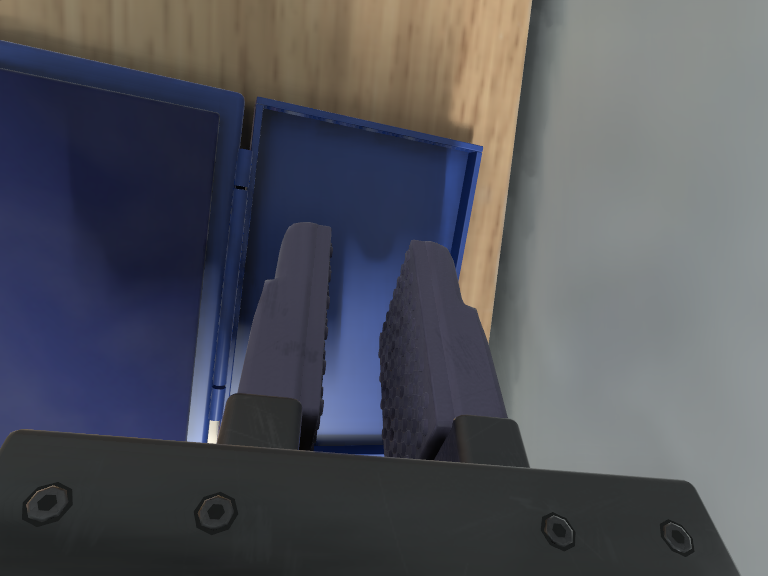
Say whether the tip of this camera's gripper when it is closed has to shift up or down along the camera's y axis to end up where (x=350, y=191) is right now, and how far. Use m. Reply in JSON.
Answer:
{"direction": "up", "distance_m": 0.031}

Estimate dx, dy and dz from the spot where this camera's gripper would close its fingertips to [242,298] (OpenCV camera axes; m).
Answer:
(-0.037, 0.003, 0.022)

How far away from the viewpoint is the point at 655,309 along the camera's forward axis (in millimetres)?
133

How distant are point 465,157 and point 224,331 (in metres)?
0.10

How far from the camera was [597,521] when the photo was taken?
0.07 meters

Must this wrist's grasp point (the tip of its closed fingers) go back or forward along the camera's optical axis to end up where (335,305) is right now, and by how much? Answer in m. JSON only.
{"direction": "forward", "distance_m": 0.032}

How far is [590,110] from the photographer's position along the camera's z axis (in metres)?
0.16

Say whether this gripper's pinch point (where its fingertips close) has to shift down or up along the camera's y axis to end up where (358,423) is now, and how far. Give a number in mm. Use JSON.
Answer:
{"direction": "down", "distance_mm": 47}

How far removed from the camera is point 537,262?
0.598ft

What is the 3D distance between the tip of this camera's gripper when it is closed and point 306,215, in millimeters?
37

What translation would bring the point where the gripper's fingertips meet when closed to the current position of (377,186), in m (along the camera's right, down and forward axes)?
(0.005, -0.033, 0.028)

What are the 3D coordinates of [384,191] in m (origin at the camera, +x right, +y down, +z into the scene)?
(0.000, -0.031, 0.160)

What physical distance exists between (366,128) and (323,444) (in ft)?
0.35

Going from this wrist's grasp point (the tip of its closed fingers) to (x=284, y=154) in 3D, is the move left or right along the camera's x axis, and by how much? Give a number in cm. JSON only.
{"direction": "left", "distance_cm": 2.3}

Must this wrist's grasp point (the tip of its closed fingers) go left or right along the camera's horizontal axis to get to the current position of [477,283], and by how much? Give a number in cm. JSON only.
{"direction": "right", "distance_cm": 4.1}

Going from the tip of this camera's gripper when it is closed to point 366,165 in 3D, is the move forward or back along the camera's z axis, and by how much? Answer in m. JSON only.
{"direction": "forward", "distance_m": 0.026}

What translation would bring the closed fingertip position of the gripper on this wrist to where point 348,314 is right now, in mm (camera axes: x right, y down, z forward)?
(-5, 9, 34)

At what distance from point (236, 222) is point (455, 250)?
72 mm

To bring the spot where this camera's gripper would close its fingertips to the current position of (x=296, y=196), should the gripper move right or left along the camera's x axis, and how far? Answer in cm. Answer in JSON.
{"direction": "left", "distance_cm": 2.0}

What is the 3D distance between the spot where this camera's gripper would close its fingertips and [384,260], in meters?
0.04
